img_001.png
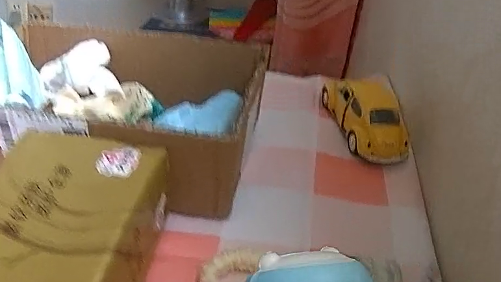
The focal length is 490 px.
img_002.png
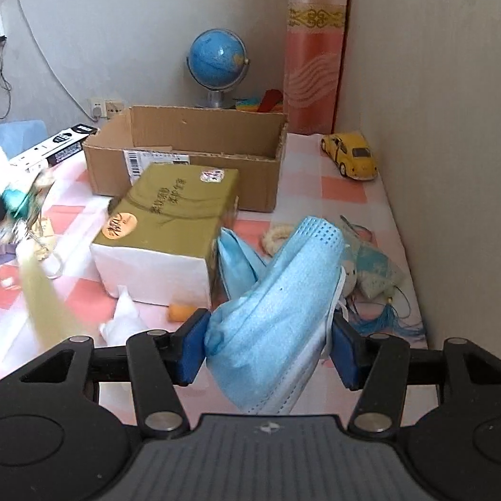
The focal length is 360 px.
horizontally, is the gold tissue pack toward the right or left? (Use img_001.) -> left
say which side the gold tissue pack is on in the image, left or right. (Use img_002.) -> left
